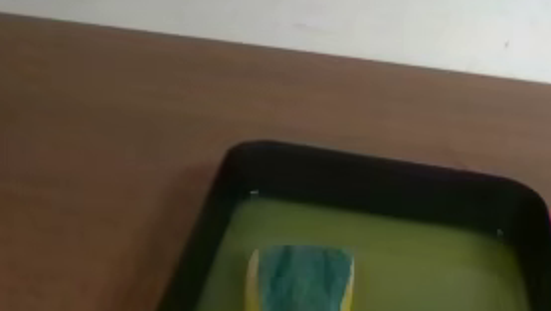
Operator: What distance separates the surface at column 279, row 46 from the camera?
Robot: 0.645 m.
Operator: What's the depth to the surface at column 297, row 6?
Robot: 0.622 m.
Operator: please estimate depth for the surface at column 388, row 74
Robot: 0.591 m.
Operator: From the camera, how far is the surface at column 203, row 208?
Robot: 0.340 m.
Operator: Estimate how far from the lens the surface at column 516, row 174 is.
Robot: 0.462 m.
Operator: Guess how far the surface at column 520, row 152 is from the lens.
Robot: 0.488 m.
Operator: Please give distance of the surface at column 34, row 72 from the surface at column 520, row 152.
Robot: 0.394 m.
